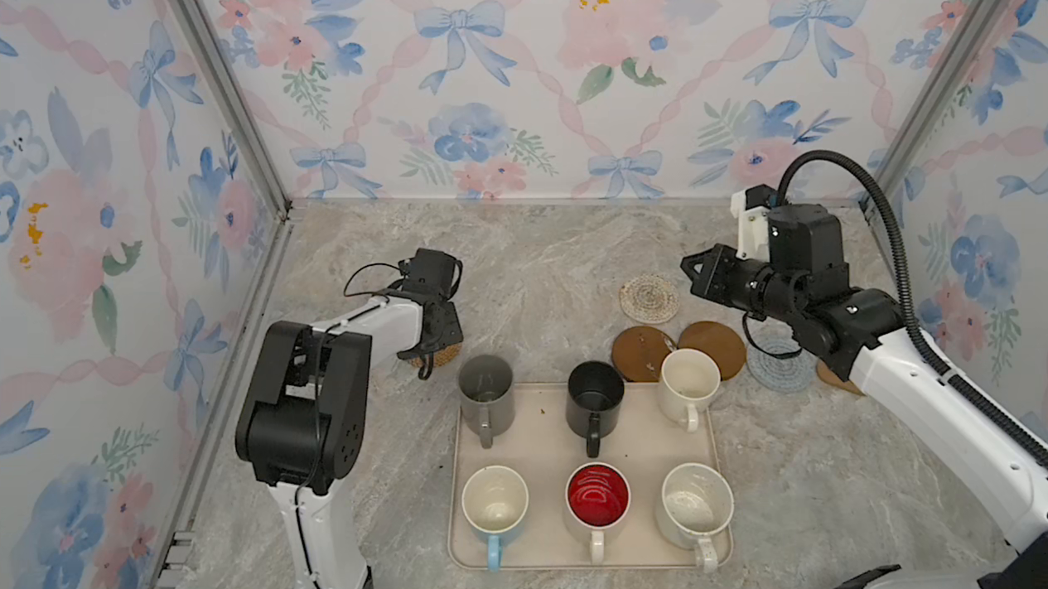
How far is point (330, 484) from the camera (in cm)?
54.7
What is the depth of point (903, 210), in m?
1.182
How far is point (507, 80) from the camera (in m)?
1.060
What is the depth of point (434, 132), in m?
1.137
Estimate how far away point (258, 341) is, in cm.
104.4
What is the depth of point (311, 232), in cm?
118.9
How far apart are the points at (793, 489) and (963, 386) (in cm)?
44.1
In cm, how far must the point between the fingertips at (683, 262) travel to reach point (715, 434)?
28.7
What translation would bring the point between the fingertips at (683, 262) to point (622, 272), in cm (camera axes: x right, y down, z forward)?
-3.7, 1.5, 32.3
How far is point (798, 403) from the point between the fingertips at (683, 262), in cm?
34.0
